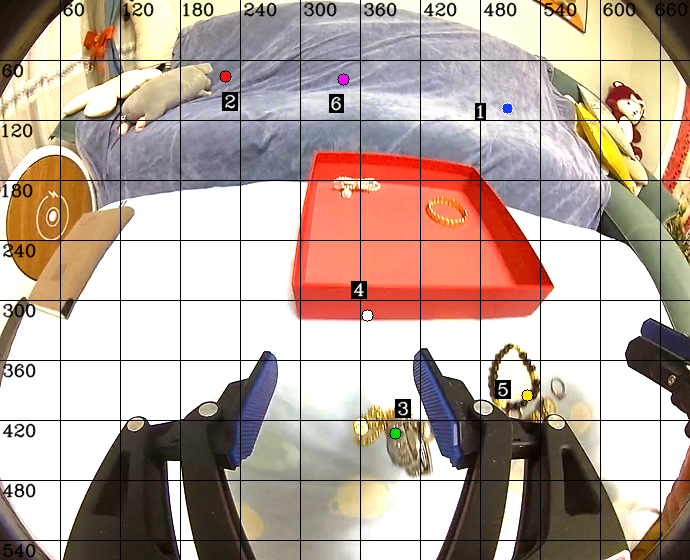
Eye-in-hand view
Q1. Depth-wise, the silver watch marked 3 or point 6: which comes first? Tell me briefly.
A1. Looks like the silver watch marked 3.

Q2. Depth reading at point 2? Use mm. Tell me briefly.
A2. Roughly 855mm.

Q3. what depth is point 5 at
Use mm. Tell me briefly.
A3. I'd estimate 188mm.

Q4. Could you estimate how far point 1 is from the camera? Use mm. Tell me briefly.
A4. Roughly 818mm from the viewpoint.

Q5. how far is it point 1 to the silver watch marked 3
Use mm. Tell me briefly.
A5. Close to 1308mm.

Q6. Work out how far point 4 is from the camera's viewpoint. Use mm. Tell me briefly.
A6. 224mm from the camera.

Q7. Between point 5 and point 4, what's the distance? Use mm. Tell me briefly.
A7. Just about 168mm.

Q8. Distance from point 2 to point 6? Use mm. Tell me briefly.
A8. That's roughly 580mm.

